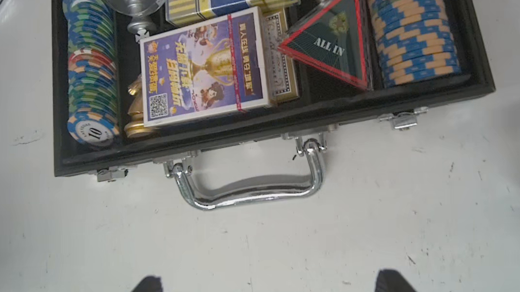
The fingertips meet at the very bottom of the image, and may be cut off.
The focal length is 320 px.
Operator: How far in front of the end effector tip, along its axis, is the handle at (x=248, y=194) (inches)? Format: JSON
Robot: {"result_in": 4.1}
